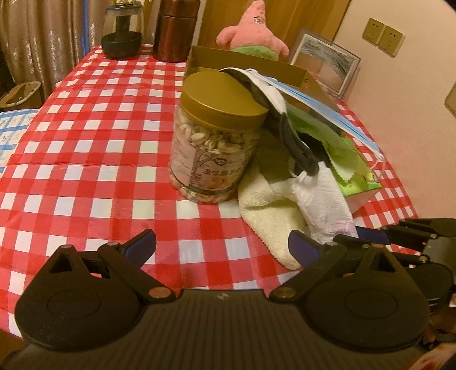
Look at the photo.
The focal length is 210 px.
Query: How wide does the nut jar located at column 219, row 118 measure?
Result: 8.8 cm
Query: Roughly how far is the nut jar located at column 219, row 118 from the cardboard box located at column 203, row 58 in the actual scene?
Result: 41.9 cm
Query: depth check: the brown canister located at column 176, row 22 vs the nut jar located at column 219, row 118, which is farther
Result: the brown canister
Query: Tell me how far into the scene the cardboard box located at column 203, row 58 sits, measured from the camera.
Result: 49.8 cm
